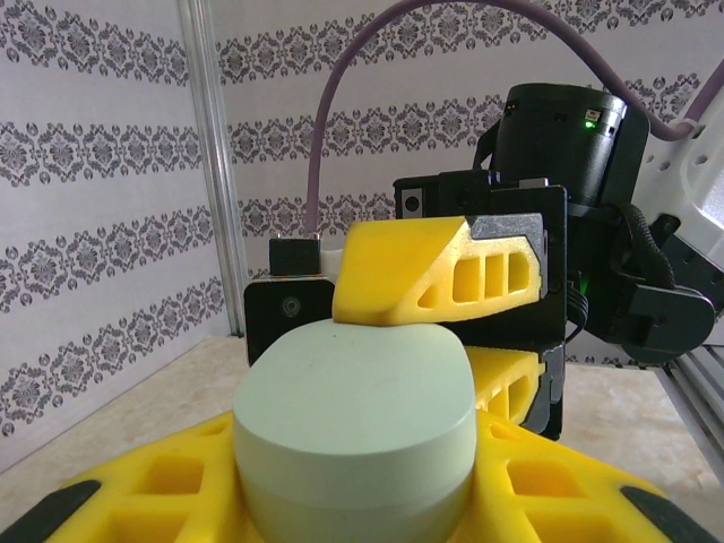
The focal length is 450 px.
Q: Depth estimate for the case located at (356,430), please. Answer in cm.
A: 6.0 centimeters
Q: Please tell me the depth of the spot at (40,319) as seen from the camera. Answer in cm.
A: 52.6 centimeters
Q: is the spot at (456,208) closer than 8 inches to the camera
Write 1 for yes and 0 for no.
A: 1
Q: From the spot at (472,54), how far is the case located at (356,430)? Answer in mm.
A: 681 millimeters
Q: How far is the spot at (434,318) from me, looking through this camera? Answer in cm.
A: 10.1 centimeters
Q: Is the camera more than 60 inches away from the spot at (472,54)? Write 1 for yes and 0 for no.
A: 0
